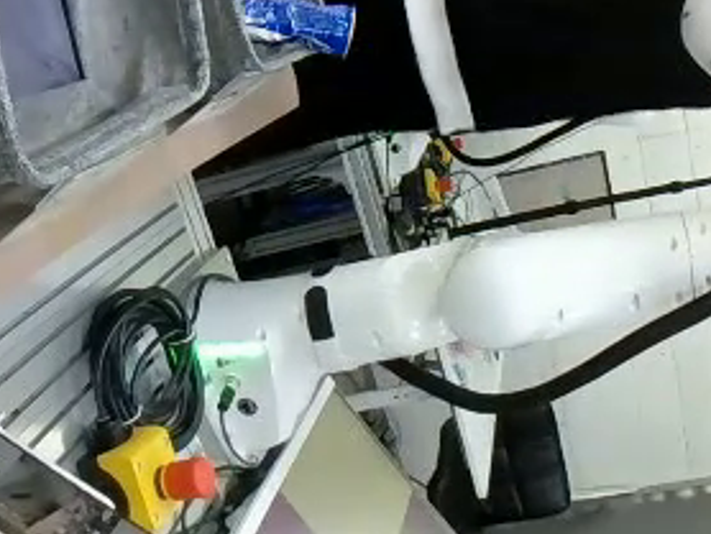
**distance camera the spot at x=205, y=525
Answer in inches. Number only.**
37.2

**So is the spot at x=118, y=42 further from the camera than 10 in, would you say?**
yep

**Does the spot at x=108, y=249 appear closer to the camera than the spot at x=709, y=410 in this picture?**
yep

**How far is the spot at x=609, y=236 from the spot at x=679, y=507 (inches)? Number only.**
139.6

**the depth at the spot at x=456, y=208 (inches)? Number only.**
101.6

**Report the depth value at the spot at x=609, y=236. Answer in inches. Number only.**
34.5

